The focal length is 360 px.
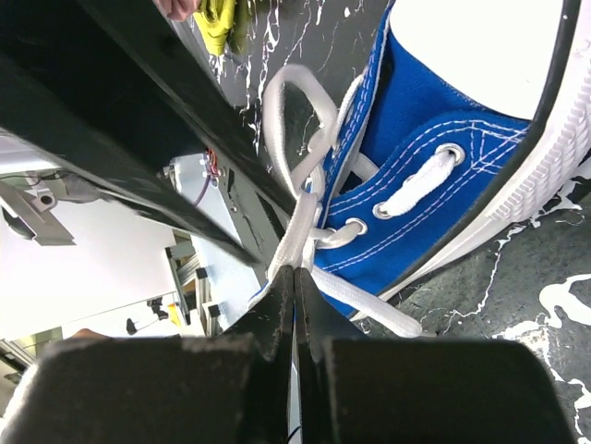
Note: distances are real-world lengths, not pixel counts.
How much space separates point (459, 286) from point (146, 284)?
2472 mm

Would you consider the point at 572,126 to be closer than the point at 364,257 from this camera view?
Yes

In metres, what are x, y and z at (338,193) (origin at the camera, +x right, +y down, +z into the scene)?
(0.018, -0.015, 0.169)

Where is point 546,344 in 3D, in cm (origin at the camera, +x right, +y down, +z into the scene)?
(10.3, 4.9, 14.9)

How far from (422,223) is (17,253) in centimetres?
252.8

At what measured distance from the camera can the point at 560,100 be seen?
9.8cm

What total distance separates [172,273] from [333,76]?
2452mm

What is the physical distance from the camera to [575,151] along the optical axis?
0.109 metres

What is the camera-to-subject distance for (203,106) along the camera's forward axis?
0.138 m

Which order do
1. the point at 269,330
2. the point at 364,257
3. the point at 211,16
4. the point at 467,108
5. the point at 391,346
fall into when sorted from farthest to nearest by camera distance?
the point at 211,16
the point at 364,257
the point at 467,108
the point at 269,330
the point at 391,346

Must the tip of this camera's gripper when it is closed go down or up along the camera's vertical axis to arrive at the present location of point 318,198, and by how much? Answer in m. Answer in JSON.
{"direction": "up", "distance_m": 0.031}

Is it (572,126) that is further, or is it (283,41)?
(283,41)

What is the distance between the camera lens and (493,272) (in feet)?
0.539

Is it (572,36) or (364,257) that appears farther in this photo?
(364,257)

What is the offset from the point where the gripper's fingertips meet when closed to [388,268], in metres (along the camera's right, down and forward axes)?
(0.045, 0.001, 0.027)

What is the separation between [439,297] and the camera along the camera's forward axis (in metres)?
0.200

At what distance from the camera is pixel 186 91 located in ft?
0.443

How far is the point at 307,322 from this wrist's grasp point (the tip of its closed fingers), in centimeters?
6.3

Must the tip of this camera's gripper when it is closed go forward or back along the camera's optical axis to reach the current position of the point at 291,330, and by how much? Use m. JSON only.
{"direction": "back", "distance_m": 0.064}

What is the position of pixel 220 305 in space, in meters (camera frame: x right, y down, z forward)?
(-0.183, 0.185, 0.838)

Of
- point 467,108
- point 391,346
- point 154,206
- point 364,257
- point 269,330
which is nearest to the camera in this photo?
point 391,346

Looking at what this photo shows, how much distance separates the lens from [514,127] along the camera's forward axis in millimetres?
107

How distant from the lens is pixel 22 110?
0.117m

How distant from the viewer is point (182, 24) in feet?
1.879

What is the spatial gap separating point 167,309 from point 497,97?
2.762 meters

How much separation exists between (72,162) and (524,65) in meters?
0.146

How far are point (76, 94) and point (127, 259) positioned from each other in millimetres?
2477
